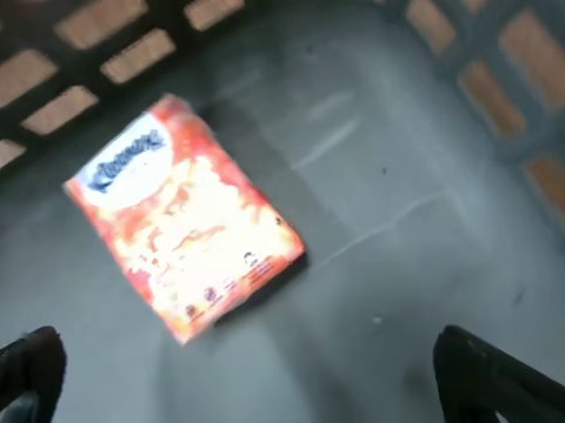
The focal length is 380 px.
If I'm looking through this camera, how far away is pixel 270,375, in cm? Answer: Approx. 15.0 cm.
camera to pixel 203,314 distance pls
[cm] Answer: Approx. 13.1 cm.
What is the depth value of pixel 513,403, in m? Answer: Approx. 0.073 m.
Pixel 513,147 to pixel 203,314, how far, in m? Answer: Approx. 0.121 m.
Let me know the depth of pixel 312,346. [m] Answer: Approx. 0.150 m.
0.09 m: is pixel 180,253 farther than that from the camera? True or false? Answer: True.
